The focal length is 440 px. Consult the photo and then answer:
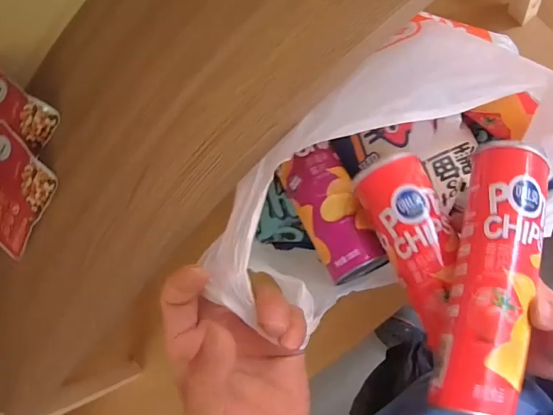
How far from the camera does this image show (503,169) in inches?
11.73

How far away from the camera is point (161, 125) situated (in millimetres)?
383

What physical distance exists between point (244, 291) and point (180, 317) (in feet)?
0.163

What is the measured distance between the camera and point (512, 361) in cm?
24.9

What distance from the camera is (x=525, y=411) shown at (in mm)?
329

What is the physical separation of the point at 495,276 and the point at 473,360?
61 millimetres

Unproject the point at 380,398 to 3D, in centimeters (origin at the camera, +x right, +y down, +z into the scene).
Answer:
(13.5, 25.8, 53.7)

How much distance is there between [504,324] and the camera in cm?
25.4

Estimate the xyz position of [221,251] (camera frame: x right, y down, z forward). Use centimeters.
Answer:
(-3.4, 2.7, 26.7)

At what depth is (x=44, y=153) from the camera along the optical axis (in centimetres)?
45.2

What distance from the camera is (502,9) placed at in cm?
55.7

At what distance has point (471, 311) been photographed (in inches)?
10.58

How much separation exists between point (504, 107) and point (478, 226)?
19.2 cm

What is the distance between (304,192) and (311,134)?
0.100 meters

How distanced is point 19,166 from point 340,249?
36.8 centimetres

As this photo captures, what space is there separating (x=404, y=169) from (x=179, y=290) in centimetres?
21.6

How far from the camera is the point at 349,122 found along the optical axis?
34.4cm

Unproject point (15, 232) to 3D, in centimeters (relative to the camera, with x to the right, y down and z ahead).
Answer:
(-31.8, 2.7, 46.1)
